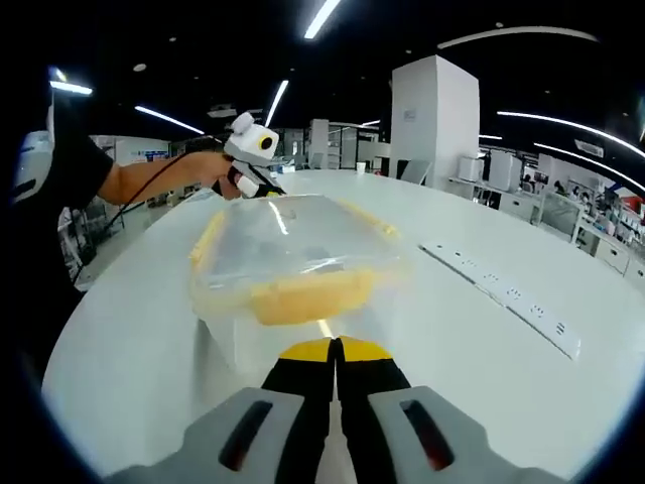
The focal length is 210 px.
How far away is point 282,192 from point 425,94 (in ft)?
10.466

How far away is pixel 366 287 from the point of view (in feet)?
0.344

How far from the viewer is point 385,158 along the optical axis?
143.92 inches

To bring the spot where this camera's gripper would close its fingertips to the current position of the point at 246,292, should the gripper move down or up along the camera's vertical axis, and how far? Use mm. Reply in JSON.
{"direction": "up", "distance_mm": 34}

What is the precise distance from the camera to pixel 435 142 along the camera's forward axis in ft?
7.778

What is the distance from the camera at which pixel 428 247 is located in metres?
0.320

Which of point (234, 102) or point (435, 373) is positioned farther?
point (234, 102)

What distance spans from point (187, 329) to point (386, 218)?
42.8cm

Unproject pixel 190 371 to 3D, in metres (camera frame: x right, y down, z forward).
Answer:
(-0.109, 0.095, 0.113)

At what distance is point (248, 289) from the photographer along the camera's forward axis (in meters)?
0.090

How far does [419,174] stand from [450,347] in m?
1.600

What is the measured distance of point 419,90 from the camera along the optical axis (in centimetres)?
234.6

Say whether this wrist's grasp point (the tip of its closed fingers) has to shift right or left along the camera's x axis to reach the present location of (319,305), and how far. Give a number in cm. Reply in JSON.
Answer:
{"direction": "left", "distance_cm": 1.8}

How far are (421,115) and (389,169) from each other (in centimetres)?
115.9

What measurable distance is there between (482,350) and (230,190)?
0.404 meters

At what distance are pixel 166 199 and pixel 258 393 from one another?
6360mm

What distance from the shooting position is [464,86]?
83.80 inches

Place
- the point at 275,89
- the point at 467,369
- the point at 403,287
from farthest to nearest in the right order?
1. the point at 275,89
2. the point at 403,287
3. the point at 467,369

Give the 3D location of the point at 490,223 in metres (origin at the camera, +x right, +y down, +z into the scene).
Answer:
(0.439, -0.064, 0.482)

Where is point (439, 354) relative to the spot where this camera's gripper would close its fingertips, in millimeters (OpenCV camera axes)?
(72, 31, 11)

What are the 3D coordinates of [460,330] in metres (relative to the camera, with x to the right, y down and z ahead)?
(0.115, 0.077, 0.160)

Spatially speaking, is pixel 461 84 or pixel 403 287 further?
pixel 461 84

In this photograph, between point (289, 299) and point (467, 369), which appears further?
point (467, 369)

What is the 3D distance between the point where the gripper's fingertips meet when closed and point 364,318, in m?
0.059

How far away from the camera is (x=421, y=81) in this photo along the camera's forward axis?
88.56 inches

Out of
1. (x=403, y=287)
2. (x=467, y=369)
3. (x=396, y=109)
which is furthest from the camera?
(x=396, y=109)

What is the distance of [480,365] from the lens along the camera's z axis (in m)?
0.120
